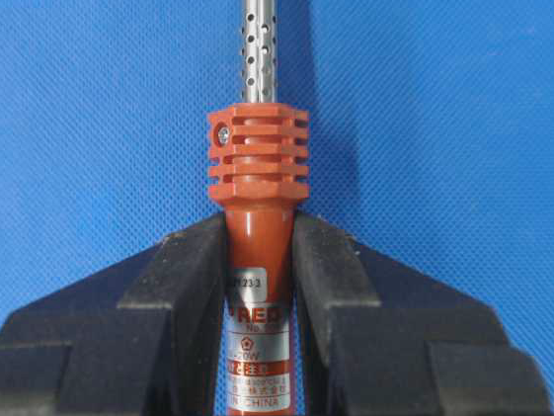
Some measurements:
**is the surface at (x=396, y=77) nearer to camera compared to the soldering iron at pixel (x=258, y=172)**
nope

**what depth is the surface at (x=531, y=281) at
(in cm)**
approximately 16.7 cm

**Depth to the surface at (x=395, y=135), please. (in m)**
approximately 0.166 m

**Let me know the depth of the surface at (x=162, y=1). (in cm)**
approximately 16.9 cm

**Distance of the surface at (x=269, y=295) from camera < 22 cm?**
yep

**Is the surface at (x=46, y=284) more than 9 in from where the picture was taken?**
nope

